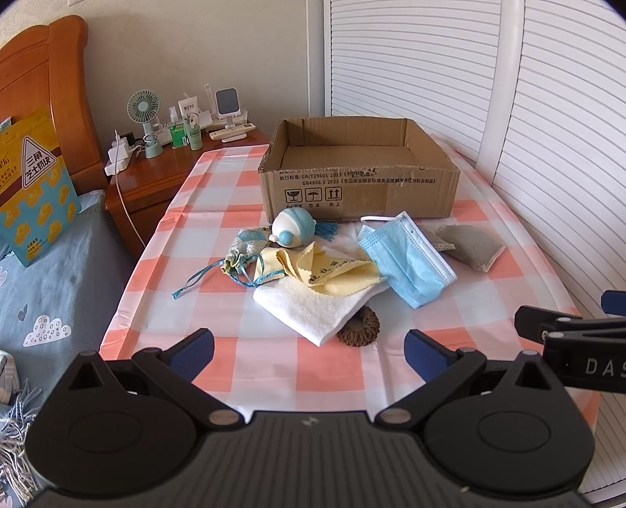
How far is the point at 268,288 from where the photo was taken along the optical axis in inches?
11.37

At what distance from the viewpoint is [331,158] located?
0.497 meters

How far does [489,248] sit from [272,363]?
28.1cm

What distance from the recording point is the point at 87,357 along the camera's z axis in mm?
72

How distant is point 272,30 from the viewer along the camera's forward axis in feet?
2.645

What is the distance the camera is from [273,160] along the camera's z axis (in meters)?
0.417

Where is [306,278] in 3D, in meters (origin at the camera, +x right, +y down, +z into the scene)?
(-0.002, 0.013, 0.246)

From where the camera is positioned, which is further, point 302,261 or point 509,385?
point 302,261

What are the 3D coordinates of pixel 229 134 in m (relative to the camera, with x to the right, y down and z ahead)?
(-0.230, -0.372, 0.767)

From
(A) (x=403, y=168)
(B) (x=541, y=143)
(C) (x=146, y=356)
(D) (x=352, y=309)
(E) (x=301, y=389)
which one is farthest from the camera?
(B) (x=541, y=143)

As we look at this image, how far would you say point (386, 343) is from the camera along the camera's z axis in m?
0.250

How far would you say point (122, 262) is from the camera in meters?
0.649

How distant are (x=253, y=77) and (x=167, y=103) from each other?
1.080ft

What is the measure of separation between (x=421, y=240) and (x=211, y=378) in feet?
0.773

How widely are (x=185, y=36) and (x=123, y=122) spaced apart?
1.219ft

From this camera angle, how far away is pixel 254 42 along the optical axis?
815 mm

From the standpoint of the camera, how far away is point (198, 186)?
468mm

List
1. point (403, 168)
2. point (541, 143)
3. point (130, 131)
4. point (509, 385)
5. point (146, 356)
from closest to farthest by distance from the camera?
point (509, 385) < point (146, 356) < point (403, 168) < point (541, 143) < point (130, 131)

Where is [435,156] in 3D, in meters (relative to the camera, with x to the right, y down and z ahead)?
(0.195, -0.164, 0.398)

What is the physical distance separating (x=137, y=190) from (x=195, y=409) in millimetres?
711

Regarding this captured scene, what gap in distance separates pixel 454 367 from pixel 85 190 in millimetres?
971

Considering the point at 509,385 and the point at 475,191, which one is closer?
the point at 509,385

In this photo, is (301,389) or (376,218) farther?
(376,218)
